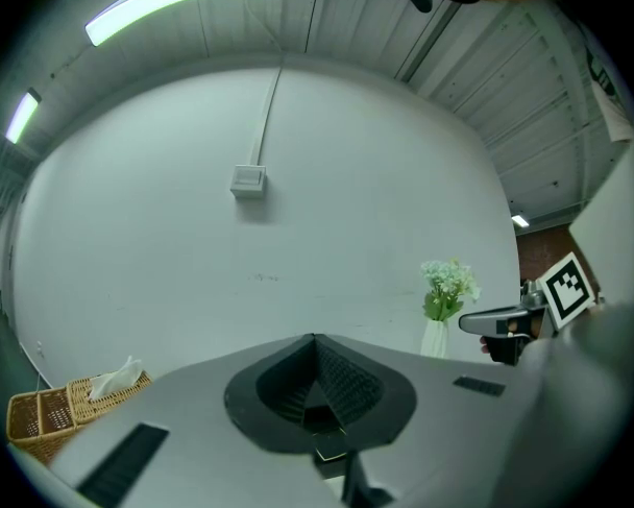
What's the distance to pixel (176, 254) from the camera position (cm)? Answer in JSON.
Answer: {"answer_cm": 35.6}
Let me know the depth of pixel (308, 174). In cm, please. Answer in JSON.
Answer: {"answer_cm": 46.5}
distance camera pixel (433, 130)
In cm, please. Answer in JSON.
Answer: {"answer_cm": 66.9}
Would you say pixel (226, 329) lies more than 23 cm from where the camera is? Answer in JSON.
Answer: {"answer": true}
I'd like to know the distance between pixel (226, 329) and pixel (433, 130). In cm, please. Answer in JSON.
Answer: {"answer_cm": 134.7}
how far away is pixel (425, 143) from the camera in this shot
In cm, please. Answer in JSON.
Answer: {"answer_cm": 62.2}
